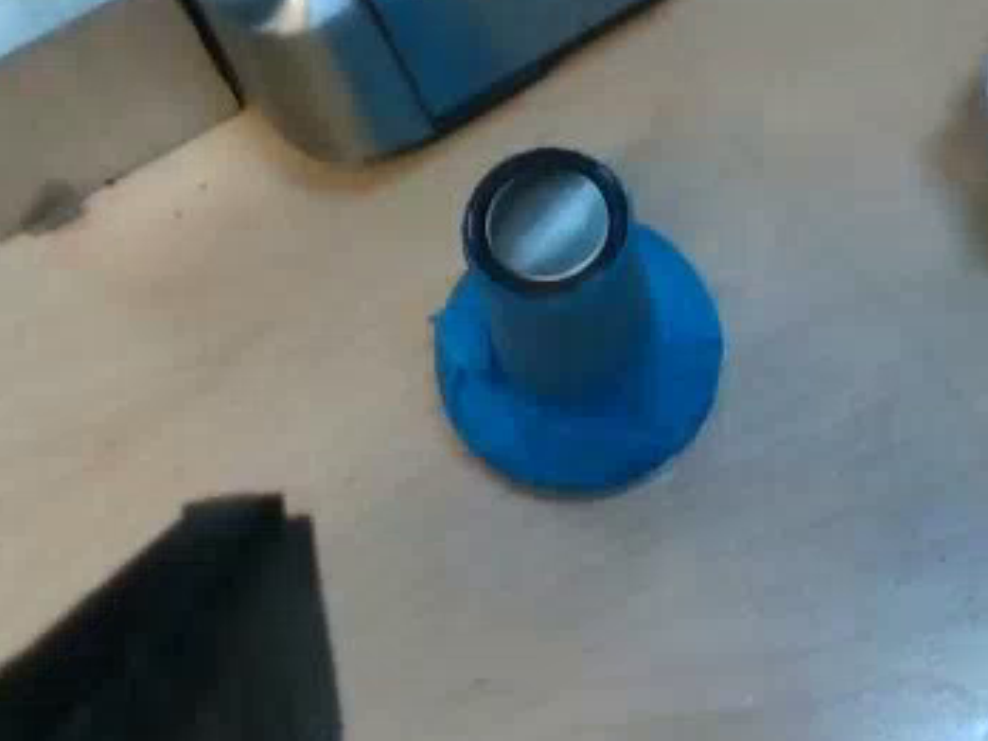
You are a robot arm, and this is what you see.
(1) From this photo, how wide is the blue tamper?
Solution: 4.9 centimetres.
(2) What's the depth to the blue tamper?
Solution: 26.0 centimetres.
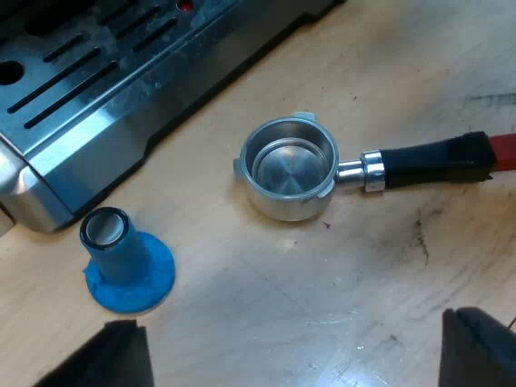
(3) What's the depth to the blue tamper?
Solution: 30.0 centimetres.
